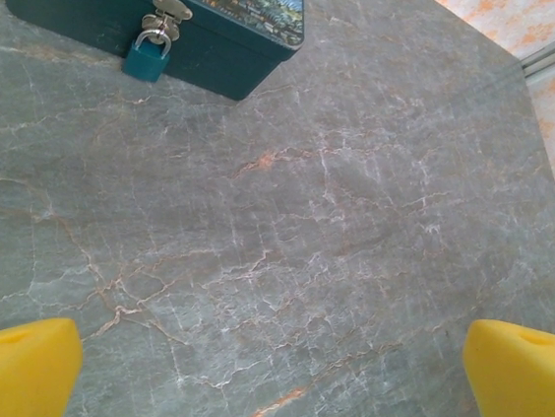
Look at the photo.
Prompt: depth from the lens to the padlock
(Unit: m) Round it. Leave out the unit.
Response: 0.25

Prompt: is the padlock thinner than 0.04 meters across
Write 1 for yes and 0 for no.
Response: 1

